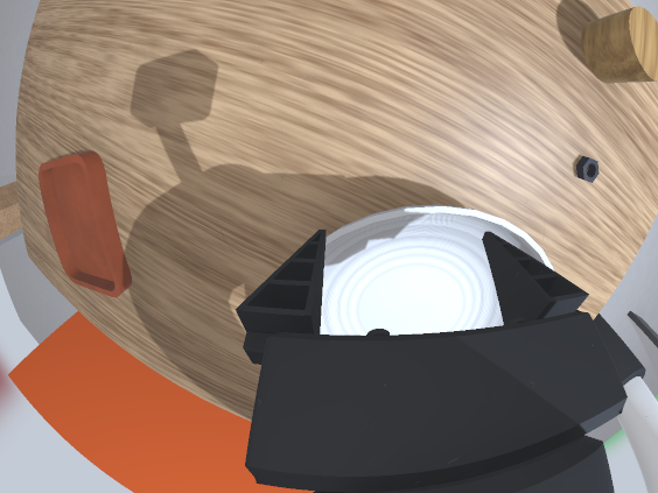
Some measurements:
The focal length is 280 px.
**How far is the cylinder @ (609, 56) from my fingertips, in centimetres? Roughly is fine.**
Around 17 centimetres, I'd say.

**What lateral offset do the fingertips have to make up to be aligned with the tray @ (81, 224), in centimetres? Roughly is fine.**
From here, 31 centimetres to the left.

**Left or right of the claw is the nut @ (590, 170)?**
That's right.

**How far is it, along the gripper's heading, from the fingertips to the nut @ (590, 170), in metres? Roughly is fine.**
0.06 metres more.

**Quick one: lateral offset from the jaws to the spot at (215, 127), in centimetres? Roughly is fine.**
11 centimetres to the left to line up with the spot at (215, 127).

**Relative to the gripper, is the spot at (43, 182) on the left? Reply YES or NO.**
YES

